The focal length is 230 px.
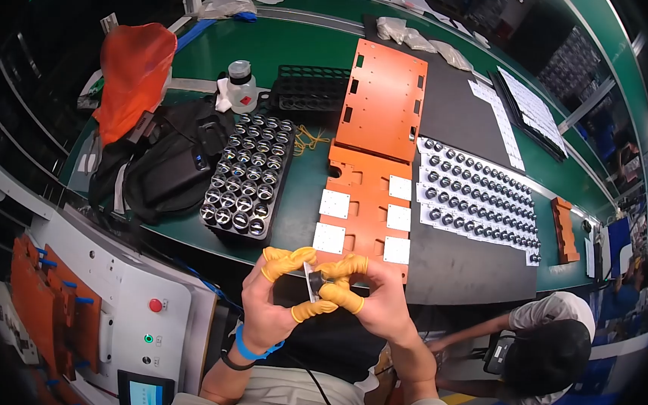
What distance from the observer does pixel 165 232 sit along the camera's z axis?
0.347m

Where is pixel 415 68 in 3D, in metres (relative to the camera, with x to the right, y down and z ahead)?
(0.192, -0.280, 0.404)

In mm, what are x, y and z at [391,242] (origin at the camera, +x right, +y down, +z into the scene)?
(116, 69, 385)

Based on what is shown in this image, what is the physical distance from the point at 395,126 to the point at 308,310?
36.0 centimetres

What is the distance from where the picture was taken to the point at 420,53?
675mm

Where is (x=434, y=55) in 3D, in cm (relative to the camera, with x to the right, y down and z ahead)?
(42.9, -56.2, 69.2)

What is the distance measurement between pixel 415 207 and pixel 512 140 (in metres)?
0.551

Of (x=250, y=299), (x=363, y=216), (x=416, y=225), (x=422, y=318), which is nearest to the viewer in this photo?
(x=250, y=299)

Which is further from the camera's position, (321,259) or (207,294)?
(207,294)

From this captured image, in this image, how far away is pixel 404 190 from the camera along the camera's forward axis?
42.2 cm

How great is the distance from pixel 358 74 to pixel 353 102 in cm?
6.4

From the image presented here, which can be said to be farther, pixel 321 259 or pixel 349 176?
pixel 349 176

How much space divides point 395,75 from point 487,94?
0.568 meters

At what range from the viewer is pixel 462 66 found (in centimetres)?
68.9

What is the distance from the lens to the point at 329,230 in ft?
1.226

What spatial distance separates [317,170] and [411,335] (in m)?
0.334

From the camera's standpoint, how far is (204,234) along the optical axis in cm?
36.8

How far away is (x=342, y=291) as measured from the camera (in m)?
0.223

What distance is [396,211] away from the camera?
1.327 feet

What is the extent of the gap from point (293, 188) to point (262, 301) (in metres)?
0.247

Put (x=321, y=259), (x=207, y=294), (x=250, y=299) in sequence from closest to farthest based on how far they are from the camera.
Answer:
(x=250, y=299) → (x=321, y=259) → (x=207, y=294)

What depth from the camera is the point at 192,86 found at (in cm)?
46.2
